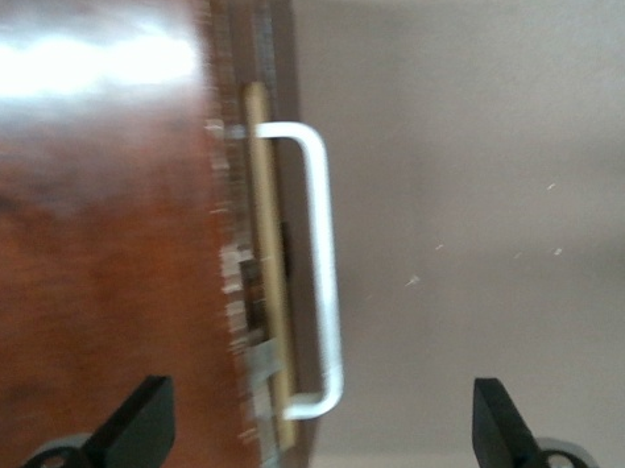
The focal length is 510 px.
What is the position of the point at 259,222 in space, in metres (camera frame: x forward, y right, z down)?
(0.256, -0.026, -0.006)

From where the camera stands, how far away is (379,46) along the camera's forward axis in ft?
1.26

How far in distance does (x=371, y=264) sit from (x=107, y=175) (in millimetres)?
255

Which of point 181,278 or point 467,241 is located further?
point 467,241

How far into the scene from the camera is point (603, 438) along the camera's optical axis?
1.420 feet

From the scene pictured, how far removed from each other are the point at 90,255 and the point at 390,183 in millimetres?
246

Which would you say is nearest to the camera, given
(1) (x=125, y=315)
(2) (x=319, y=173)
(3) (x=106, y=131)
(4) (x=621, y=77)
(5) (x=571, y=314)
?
(3) (x=106, y=131)

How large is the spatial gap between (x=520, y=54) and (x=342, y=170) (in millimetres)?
163

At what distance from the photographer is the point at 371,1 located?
0.38m

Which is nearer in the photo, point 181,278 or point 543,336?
point 181,278

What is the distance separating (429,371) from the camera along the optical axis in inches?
17.48

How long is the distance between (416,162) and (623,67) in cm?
17.1

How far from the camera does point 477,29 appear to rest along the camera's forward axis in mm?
370

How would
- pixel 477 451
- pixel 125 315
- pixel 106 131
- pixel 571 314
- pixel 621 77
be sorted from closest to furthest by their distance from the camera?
pixel 477 451
pixel 106 131
pixel 125 315
pixel 621 77
pixel 571 314

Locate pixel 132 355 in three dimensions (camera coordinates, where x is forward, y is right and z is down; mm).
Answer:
(238, -80, 54)

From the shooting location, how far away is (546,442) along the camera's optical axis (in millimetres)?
442

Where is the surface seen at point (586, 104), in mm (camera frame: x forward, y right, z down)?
(370, 210, -99)

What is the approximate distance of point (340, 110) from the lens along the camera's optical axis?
0.40 metres

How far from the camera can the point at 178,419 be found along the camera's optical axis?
0.24 meters

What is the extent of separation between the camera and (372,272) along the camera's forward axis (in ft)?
1.41

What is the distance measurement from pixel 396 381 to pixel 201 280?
28.1cm

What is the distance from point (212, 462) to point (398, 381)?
0.24m
